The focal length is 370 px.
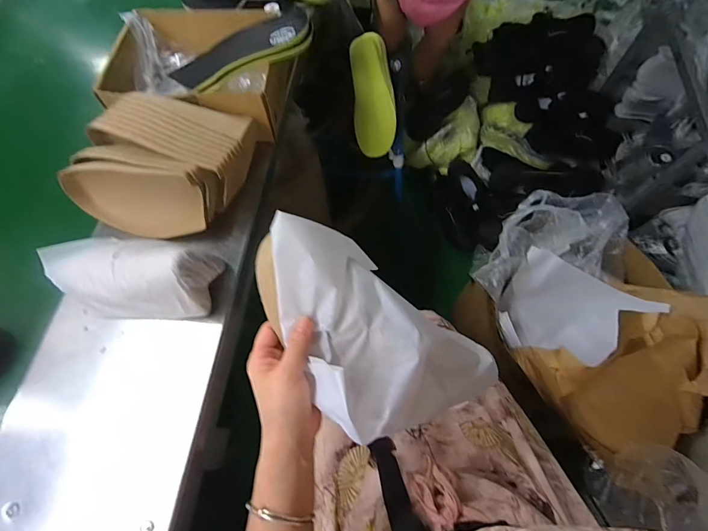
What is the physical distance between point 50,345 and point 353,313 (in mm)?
409

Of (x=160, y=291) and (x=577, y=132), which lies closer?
(x=160, y=291)

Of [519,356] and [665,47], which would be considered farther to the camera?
[665,47]

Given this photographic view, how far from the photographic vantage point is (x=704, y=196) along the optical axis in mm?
901

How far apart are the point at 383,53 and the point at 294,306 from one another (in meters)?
0.801

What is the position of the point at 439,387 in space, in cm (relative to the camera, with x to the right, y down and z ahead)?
(9.5, 13.5, 40.8)

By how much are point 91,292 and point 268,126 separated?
13.90 inches

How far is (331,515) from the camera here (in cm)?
48.2

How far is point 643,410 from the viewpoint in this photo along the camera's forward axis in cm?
66.4

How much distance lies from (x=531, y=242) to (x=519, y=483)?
57.5 centimetres

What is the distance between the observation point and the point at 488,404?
1.834 ft

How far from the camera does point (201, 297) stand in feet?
1.557

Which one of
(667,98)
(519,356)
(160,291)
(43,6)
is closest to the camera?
(160,291)

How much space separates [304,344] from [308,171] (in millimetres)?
605

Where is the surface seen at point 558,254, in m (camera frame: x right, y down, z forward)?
(0.482, -0.025, 0.868)

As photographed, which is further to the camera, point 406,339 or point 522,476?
point 522,476

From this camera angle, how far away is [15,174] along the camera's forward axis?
1.036 meters

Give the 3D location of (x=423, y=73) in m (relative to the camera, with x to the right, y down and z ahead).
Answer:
(0.250, -0.691, 1.327)

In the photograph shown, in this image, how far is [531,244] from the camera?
0.880 m

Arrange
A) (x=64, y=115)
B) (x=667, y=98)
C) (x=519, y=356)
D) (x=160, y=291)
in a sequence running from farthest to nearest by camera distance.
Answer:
(x=667, y=98) → (x=64, y=115) → (x=519, y=356) → (x=160, y=291)

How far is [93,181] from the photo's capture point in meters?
0.536

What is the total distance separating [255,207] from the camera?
1.976 feet

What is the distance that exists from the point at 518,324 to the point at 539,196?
32.6 cm
